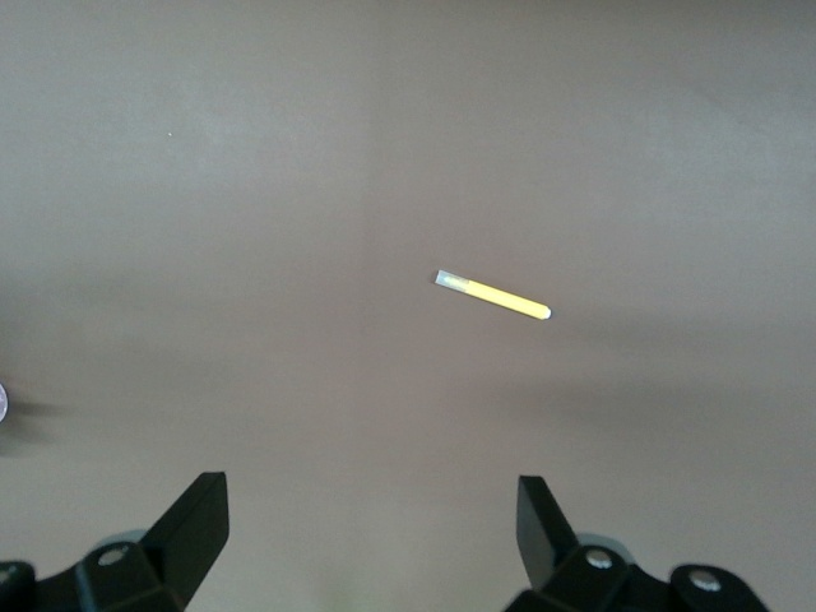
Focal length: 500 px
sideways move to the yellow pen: 4.2 inches right
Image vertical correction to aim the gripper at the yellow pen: up
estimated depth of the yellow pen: 21.4 inches
